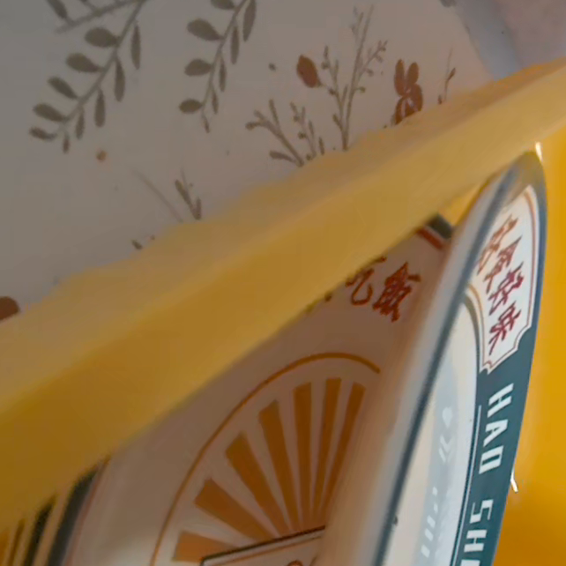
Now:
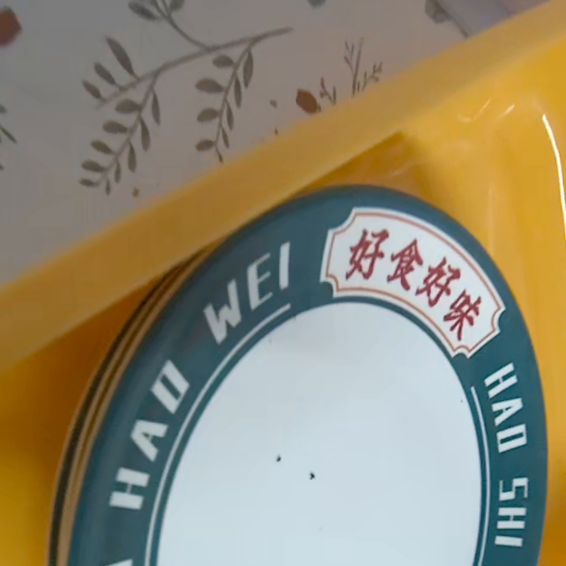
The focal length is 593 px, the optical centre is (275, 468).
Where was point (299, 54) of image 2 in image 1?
[305, 12]
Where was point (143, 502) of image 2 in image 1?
moved
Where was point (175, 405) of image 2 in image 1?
moved
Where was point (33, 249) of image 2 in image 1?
out of view
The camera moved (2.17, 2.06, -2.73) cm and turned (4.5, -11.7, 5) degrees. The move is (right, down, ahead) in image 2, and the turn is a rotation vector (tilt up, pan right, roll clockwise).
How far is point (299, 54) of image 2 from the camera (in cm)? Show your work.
Same point in image 1: (305, 12)
Lens distortion: small, but non-square pixels can throw off triangulation
Depth by eye ≈ 17.5 cm
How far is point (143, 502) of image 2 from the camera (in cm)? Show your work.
Same point in image 1: it moved, so can't triangulate
Depth by eye ≈ 12.8 cm
